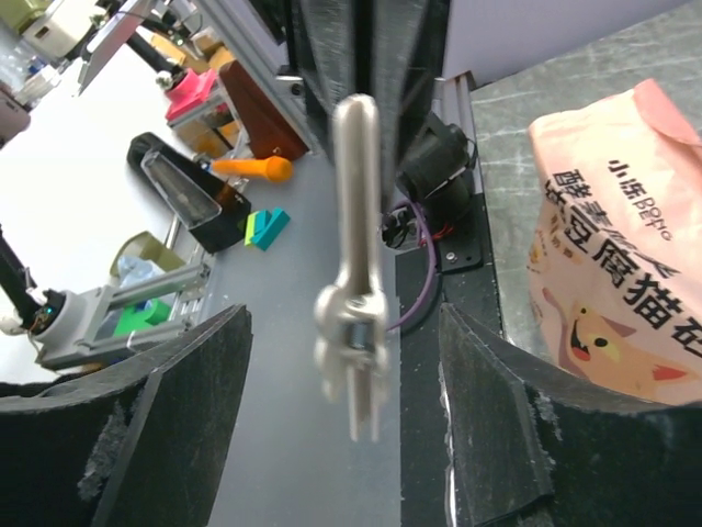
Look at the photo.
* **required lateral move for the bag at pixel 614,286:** Right.
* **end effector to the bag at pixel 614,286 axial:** 8.1 centimetres.
